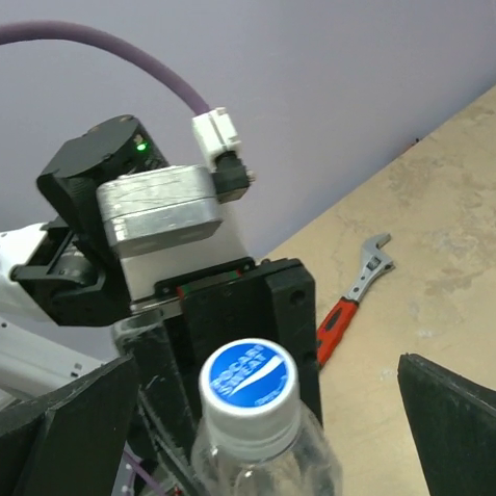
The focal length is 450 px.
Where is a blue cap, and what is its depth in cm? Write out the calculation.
Position in the image: (250, 368)
Opposite edges: (208, 374), (288, 374)
Span in pixels = 288 - 208 = 80 px
Real span: about 2.4 cm
Distance from the camera = focal length * real span / span in pixels = 450 * 2.4 / 80 = 13.5 cm
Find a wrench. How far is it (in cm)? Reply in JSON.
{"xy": [375, 259], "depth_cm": 66.1}
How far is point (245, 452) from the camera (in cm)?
12.5
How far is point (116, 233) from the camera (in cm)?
16.1
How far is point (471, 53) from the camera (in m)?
0.790
